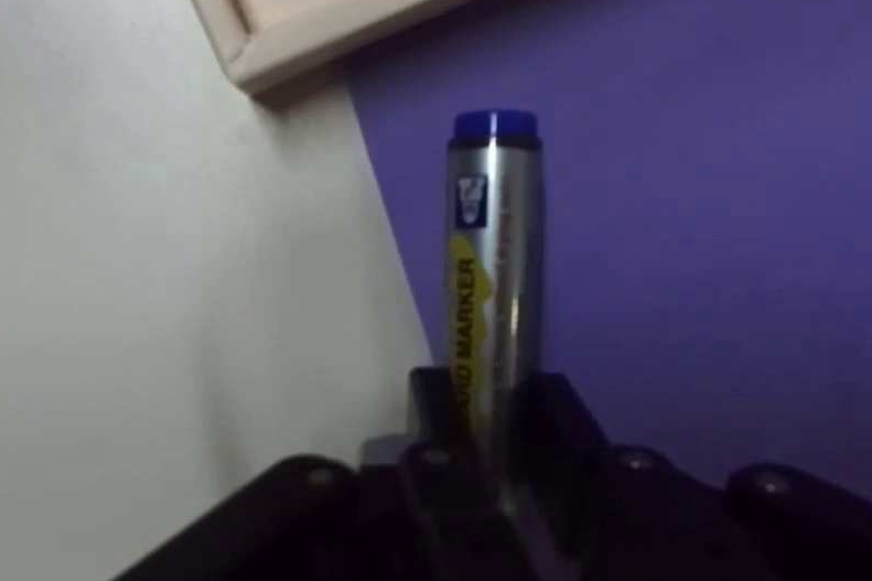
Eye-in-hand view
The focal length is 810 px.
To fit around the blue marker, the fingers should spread 2.0 cm.
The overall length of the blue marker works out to 7.6 cm.
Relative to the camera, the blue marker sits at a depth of 16.4 cm.
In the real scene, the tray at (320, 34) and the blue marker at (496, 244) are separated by 5.4 cm, point to point.
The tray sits 15.9 cm from the camera.
